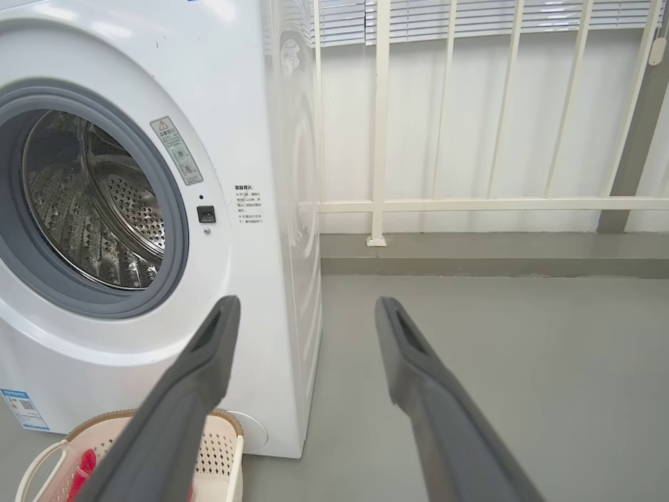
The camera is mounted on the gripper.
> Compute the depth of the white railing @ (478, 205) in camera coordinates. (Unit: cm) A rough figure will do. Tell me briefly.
135 cm, roughly.
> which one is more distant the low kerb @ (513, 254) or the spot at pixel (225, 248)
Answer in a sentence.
That's the low kerb @ (513, 254).
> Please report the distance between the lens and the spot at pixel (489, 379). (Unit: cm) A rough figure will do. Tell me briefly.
Roughly 81 cm.
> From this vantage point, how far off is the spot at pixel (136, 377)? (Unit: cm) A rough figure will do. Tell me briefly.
About 52 cm from the camera.
